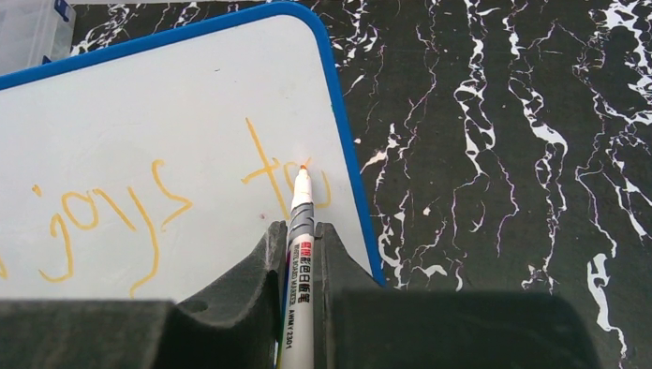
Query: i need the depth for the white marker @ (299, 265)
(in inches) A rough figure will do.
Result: 5 in
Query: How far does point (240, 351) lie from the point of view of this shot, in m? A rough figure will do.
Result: 0.05 m
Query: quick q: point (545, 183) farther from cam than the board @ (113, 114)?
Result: yes
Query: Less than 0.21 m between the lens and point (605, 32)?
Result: no
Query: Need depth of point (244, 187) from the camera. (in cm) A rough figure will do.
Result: 21 cm
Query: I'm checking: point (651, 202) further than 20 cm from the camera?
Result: yes
